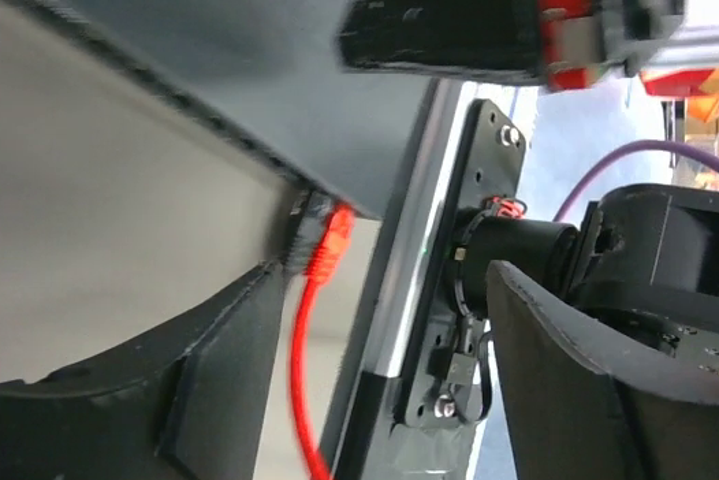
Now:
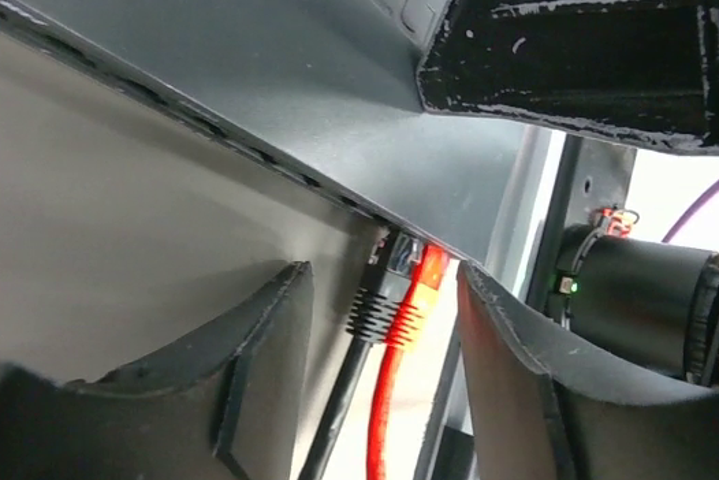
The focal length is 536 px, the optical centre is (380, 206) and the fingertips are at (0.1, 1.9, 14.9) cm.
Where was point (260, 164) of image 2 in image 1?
[209, 127]
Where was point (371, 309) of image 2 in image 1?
[291, 246]
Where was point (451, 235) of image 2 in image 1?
[357, 196]
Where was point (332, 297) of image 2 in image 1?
[263, 238]
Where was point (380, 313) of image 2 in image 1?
[299, 249]
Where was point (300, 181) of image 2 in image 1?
[239, 143]
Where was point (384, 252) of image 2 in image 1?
[304, 205]
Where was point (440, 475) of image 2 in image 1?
[357, 411]
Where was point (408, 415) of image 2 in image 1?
[324, 347]
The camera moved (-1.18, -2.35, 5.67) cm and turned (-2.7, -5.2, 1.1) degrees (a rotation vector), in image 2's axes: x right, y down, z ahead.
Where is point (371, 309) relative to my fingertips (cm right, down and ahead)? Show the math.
Same point in image 1: (291, 246)
Lens distortion: small
Without the rotation = (291, 246) rotated by (2.7, 5.2, -1.1) degrees = (341, 222)
Shift in y = 222 - 309 = -87 px
Pixels from centre = 222 - 206 = 16 px
Depth = (focal length * move down - pixels from centre * move ahead) / shift = (536 * (-2.35) - 16 * 5.67) / (-87) = (-1259.6 - 90.72) / (-87) = -1350.32 / (-87) = 15.5 cm
Right of the camera = (x - centre x) * depth / focal length = (371 - 380) * 15.5 / 536 = -0.3 cm
Down from the camera = (y - centre y) * depth / focal length = (309 - 206) * 15.5 / 536 = 3.0 cm
From the fingertips = (right, down, depth) - fingertips = (-0.3, 3.0, 15.5) - (0.1, 1.9, 14.9) = (-0.4, 1.1, 0.6) cm
Between the fingers? maybe
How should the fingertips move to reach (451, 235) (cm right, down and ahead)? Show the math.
Same point in image 1: (357, 196)
Lens distortion: small
Without the rotation = (357, 196) rotated by (2.7, 5.2, -1.1) degrees = (405, 171)
Shift in y = 171 - 235 = -64 px
Pixels from centre = 171 - 206 = -35 px
Depth = (focal length * move down - pixels from centre * move ahead) / shift = (536 * (-2.35) - (-35) * 5.67) / (-64) = (-1259.6 - (-198.45)) / (-64) = -1061.15 / (-64) = 16.6 cm
Right of the camera = (x - centre x) * depth / focal length = (451 - 380) * 16.6 / 536 = 2.2 cm
Down from the camera = (y - centre y) * depth / focal length = (235 - 206) * 16.6 / 536 = 0.9 cm
From the fingertips = (right, down, depth) - fingertips = (2.2, 0.9, 16.6) - (0.1, 1.9, 14.9) = (2.1, -1.0, 1.7) cm
Between the fingers? no
